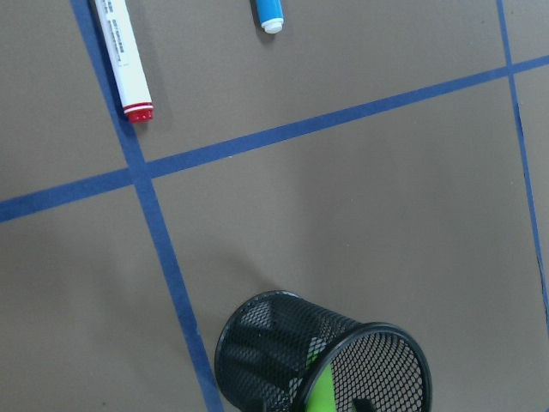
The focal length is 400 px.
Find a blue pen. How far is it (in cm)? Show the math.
Location: (273, 16)
Opposite edges: (259, 18), (282, 14)
Size in pixels = sqrt((282 - 259)^2 + (18 - 14)^2) = 23 px
True size ≈ 1.6 cm
Distance = focal length * true size / size in pixels = 400 * 1.6 / 23 = 27.8 cm
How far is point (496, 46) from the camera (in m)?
0.40
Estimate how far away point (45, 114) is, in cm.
20.2
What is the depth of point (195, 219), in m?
0.24
